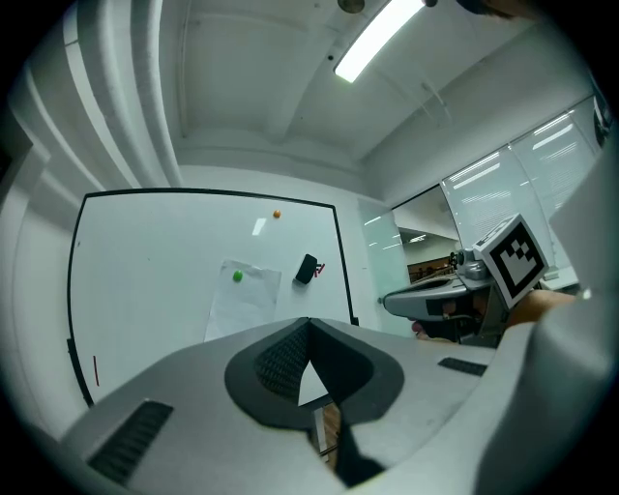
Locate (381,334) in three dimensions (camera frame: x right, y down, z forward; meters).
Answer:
(0.043, 0.052, 0.075)

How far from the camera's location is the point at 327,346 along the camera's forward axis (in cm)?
8.1

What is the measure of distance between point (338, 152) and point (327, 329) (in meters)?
2.93

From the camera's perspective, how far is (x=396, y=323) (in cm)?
179.7

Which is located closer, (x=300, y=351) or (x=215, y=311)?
(x=300, y=351)

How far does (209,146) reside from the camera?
50.73 inches

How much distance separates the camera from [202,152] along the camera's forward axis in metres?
1.23

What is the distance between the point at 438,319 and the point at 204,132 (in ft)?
7.88

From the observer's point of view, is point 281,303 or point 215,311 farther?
point 281,303

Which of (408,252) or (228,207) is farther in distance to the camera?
(408,252)

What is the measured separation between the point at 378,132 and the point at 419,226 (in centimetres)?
174.8

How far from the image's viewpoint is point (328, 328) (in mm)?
88

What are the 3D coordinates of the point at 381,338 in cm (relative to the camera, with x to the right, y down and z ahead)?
(4.1, 5.1, 7.0)

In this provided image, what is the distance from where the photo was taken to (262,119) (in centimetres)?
150.1

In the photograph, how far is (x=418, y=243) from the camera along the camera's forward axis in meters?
2.40

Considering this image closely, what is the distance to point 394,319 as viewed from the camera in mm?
1798

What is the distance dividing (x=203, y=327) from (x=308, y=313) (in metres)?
0.37

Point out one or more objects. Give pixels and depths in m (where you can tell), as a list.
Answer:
- black eraser (308, 269): 0.558 m
- whiteboard (155, 271)
- green magnet (238, 276): 0.459 m
